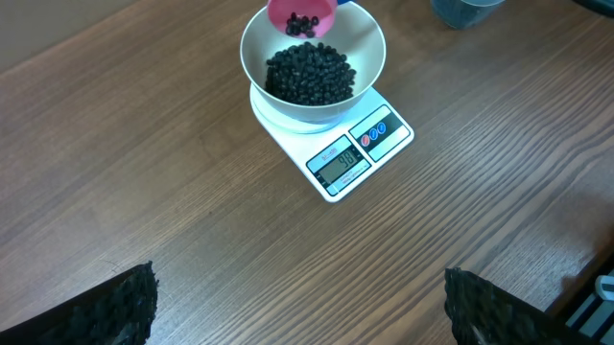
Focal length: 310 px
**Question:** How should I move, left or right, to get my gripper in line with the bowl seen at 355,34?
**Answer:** right

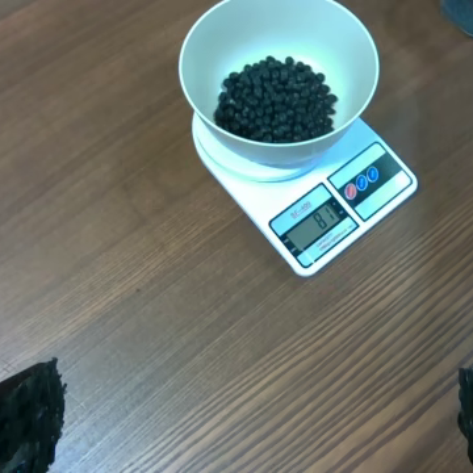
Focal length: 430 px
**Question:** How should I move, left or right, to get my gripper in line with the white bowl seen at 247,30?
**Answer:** left

